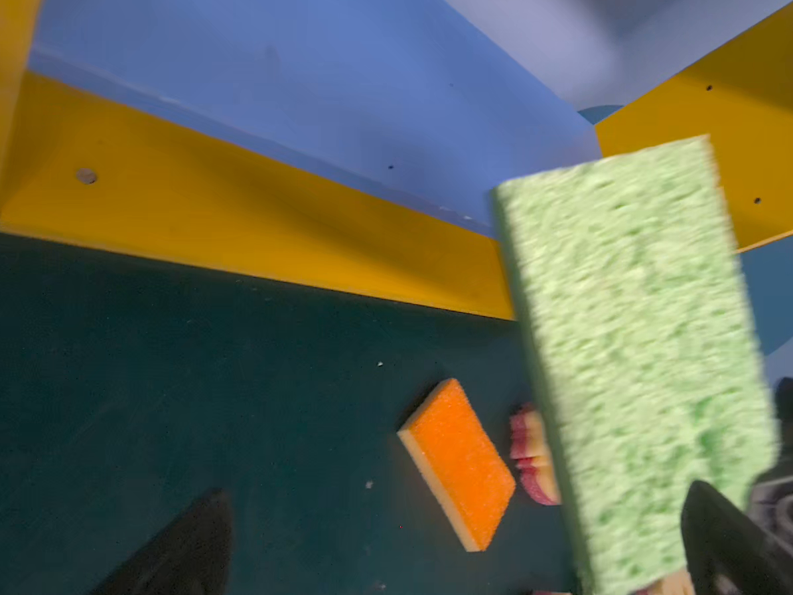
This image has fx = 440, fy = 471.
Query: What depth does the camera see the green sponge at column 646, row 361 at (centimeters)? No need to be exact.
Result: 13 centimeters
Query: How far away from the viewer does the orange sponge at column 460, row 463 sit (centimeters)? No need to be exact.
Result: 38 centimeters
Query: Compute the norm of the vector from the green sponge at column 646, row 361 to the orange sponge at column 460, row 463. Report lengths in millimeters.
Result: 285 millimeters
